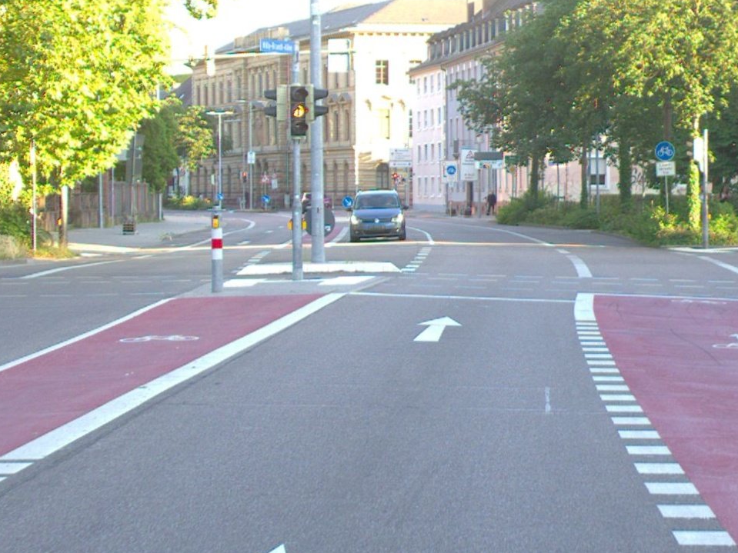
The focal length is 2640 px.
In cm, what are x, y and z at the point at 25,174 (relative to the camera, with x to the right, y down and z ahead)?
(-917, -271, 7091)

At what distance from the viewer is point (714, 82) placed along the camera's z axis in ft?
249

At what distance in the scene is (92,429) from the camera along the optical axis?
16085 millimetres

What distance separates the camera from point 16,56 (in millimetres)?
70834

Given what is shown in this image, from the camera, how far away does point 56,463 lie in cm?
1416

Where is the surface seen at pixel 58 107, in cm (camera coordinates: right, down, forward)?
(-847, -460, 7233)

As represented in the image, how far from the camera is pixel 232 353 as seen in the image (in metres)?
23.1

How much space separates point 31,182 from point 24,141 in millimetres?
1125

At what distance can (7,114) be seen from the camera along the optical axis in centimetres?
6248

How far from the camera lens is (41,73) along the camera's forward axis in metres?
70.7

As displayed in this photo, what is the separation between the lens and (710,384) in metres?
20.2

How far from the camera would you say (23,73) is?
71.1 m

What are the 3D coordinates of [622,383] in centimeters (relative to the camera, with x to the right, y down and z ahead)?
(194, 81, 2010)
